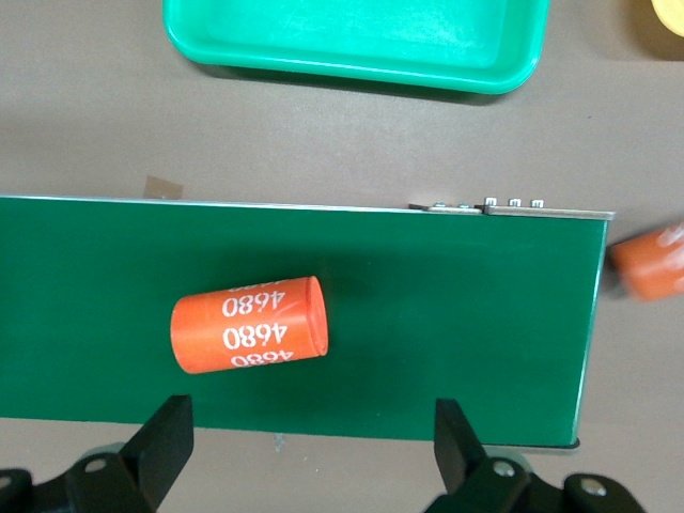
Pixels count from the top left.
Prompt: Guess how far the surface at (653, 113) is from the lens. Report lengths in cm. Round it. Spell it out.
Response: thirty centimetres

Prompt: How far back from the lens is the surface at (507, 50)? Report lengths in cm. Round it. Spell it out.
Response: twenty-nine centimetres

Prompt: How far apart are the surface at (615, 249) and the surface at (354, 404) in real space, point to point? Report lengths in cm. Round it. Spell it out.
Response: twenty-three centimetres

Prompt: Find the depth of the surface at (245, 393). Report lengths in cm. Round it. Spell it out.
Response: twenty-seven centimetres

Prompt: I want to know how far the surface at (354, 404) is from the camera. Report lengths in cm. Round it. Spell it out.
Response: twenty-seven centimetres

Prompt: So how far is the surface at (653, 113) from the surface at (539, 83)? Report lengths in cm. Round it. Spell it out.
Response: nine centimetres

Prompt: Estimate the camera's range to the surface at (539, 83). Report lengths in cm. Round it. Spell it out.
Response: thirty centimetres

